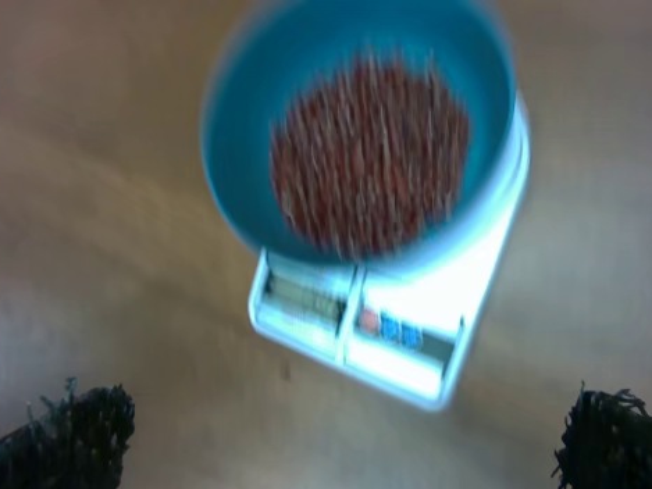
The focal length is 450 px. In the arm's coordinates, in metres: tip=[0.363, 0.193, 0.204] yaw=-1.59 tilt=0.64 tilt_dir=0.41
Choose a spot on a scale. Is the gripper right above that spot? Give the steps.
Scale: at (380, 318)
Spot straight below the gripper: (447, 348)
Offset right in the picture: about -0.042 m
Offset up in the picture: about 0.018 m
Picture right, in the arm's axes = (cos(yaw), sin(yaw)) = (cos(-1.59), sin(-1.59)) = (-0.019, -1.000)
Picture up, in the arm's axes = (-sin(yaw), cos(yaw)) = (1.000, -0.019)
Move = offset right * picture right + offset up * picture up = -0.042 * (-0.019, -1.000) + 0.018 * (1.000, -0.019) = (0.019, 0.042) m
New position = tip + move = (0.363, 0.193) + (0.019, 0.042) = (0.382, 0.235) m
Distance to move = sqrt(0.019^2 + 0.042^2) = 0.046 m
Lined up (within 0.02 m)? 0.046 >= 0.02, so no
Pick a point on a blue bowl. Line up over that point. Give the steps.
Blue bowl: at (306, 36)
Spot straight below the gripper: (447, 348)
Offset right in the picture: about -0.074 m
Offset up in the picture: about 0.188 m
Picture right, in the arm's axes = (cos(yaw), sin(yaw)) = (cos(-1.59), sin(-1.59)) = (-0.019, -1.000)
Picture up, in the arm's axes = (-sin(yaw), cos(yaw)) = (1.000, -0.019)
Move = offset right * picture right + offset up * picture up = -0.074 * (-0.019, -1.000) + 0.188 * (1.000, -0.019) = (0.189, 0.070) m
New position = tip + move = (0.363, 0.193) + (0.189, 0.070) = (0.552, 0.263) m
Distance to move = sqrt(0.189^2 + 0.070^2) = 0.202 m
Lined up before moving (within 0.02 m)? 0.202 >= 0.02, so no
